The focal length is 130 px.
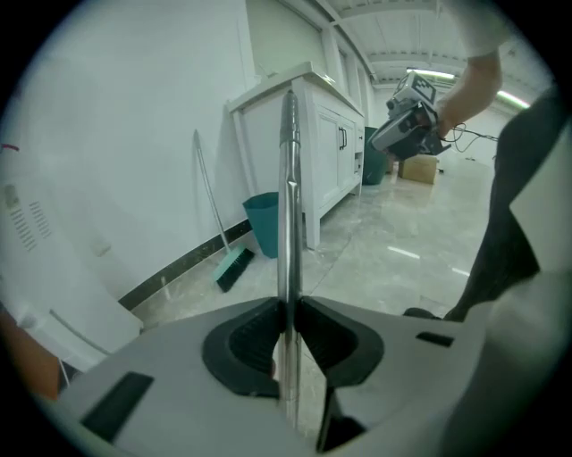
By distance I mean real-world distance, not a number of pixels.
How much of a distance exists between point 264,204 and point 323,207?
0.316m

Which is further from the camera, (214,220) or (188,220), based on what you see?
(214,220)

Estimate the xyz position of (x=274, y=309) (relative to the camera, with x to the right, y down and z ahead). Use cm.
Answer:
(-1.1, 5.8, 8.9)

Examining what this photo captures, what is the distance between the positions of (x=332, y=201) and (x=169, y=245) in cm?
94.3

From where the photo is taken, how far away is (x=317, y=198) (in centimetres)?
59.2

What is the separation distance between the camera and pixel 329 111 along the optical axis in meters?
0.495

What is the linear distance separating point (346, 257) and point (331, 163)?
1.588 ft

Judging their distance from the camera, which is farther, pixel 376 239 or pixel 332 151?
pixel 376 239

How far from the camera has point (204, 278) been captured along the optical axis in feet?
2.051

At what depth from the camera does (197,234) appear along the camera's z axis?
2.261 feet

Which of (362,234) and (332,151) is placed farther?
(362,234)

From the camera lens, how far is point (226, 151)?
66.9 centimetres

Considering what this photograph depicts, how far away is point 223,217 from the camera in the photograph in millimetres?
789

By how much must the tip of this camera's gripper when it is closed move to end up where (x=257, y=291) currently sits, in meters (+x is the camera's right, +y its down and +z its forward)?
(-0.143, 0.213, 0.427)

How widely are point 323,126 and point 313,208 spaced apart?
14.54 inches

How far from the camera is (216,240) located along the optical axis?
0.790 metres

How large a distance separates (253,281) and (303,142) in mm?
627

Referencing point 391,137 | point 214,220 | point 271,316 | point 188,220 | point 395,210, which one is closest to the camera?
point 271,316

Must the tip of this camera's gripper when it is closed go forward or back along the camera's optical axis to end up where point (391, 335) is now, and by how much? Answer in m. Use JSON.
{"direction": "back", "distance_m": 0.069}

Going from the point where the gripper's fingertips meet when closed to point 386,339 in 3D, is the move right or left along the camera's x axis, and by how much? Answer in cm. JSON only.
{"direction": "right", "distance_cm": 3.3}

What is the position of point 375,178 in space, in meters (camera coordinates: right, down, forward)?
(1.144, -0.680, 1.545)

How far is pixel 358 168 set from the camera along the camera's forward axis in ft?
3.809

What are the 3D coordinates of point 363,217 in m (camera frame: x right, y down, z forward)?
(0.559, -0.090, 0.944)

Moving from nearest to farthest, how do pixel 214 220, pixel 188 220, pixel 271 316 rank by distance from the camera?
1. pixel 271 316
2. pixel 188 220
3. pixel 214 220

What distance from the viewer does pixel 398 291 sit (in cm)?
42.6

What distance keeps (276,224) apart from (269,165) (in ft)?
1.083

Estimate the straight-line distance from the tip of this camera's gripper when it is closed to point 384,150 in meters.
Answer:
0.272
